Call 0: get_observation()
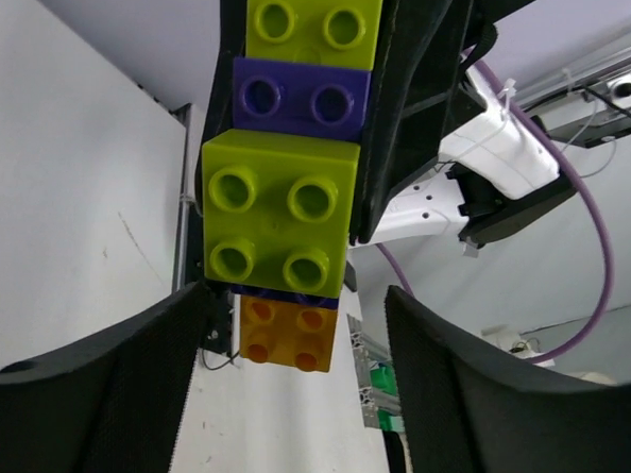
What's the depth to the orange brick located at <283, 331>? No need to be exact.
about 5 inches
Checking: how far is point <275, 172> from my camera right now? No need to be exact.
about 3 inches
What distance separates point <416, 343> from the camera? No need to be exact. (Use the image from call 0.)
about 4 inches
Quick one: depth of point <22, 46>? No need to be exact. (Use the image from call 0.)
about 17 inches
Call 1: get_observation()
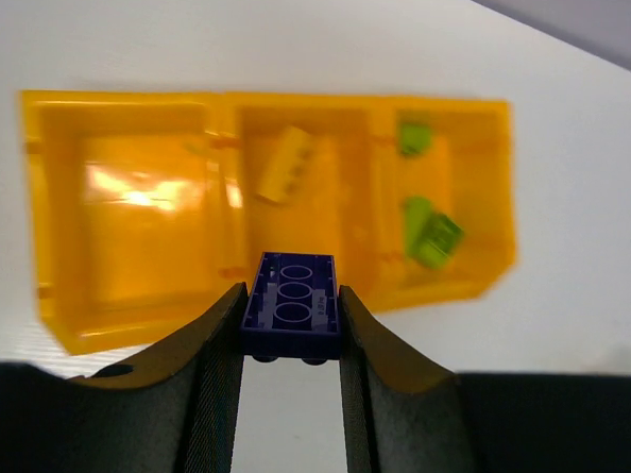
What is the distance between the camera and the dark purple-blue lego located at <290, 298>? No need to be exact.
about 6 inches
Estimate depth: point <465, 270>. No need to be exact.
about 16 inches
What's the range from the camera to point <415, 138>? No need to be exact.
about 15 inches
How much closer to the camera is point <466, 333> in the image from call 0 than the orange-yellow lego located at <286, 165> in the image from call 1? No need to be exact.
9 inches
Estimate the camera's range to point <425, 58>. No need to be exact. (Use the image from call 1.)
about 16 inches
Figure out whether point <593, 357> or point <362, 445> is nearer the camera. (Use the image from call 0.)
point <362, 445>
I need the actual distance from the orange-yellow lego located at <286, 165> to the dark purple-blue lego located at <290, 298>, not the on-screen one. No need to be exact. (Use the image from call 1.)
about 8 inches
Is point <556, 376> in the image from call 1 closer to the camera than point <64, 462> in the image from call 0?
yes
